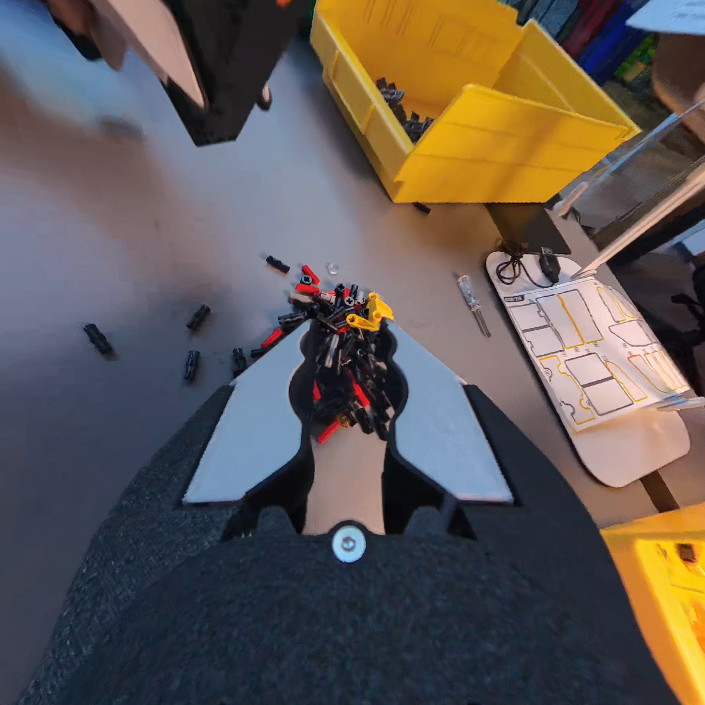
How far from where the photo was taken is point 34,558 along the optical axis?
111 millimetres

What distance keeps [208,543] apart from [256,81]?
154 mm

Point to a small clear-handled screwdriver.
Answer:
[473, 305]

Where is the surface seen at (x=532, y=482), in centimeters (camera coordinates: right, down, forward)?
(4.0, 2.9, 6.6)

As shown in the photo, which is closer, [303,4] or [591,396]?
[303,4]

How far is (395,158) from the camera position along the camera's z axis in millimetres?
242

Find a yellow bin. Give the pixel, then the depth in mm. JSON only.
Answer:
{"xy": [477, 164], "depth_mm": 271}

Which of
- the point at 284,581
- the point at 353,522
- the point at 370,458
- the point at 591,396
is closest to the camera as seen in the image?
the point at 284,581

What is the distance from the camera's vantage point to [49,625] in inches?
4.13

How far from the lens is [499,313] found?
26.9cm

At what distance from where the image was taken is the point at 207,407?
0.09 metres

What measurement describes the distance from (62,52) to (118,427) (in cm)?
28.8

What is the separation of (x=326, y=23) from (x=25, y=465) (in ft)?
1.32

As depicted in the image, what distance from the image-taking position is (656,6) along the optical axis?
18.3 centimetres

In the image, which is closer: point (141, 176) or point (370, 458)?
point (370, 458)

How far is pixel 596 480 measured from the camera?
224 millimetres

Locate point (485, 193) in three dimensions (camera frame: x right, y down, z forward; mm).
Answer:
(146, -174, 324)

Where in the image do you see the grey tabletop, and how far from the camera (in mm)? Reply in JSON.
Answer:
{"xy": [191, 191], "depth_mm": 207}

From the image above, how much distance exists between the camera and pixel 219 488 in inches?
2.53
